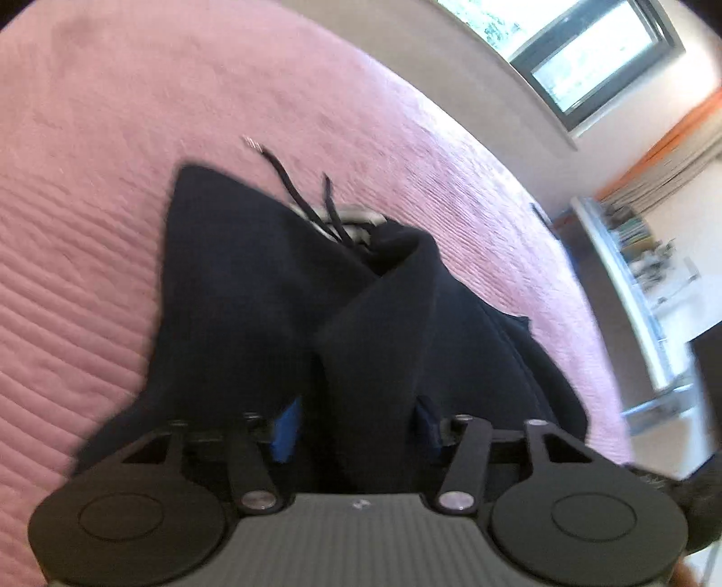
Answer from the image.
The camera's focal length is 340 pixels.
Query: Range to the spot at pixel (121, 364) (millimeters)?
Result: The depth is 115 mm.
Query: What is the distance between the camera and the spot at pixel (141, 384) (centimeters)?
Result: 12.0 cm, roughly.
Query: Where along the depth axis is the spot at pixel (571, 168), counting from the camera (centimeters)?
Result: About 166.6 cm from the camera.
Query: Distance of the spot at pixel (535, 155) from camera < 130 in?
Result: Yes.
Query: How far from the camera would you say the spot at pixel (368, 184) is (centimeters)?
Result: It's 31.8 cm away.
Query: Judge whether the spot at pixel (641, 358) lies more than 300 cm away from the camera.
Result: No.
